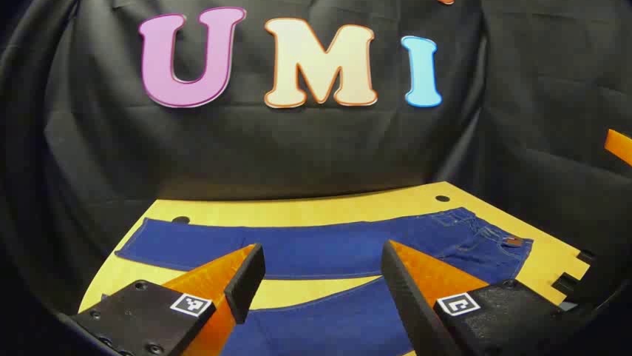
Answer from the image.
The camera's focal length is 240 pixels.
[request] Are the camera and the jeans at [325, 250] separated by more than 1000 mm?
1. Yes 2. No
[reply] 2
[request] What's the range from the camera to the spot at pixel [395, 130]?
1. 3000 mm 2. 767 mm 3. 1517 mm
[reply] 2
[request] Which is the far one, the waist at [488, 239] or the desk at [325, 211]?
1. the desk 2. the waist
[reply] 1
